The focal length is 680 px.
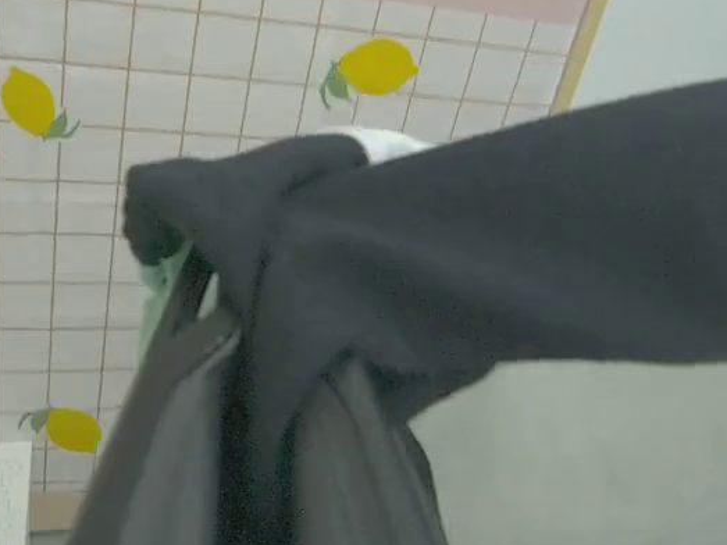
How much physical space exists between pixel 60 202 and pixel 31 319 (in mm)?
117

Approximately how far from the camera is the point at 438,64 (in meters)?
0.57

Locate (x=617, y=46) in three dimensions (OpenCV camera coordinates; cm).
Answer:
(28.7, -26.0, 82.1)

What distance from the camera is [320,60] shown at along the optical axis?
20.84 inches

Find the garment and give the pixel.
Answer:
[588, 221]

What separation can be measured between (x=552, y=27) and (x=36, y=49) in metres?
0.42

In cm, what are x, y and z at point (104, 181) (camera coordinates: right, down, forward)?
(-20.4, -7.1, 51.6)

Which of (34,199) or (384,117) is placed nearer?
(34,199)

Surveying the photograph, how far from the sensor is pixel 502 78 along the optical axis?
602 mm

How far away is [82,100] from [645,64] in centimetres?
66.5

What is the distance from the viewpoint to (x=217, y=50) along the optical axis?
0.49 metres

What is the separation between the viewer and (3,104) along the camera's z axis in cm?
45.3

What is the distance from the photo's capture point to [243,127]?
0.54 m

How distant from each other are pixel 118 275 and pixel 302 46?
0.814 feet

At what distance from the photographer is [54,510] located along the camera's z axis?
696 mm

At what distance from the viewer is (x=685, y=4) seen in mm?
825
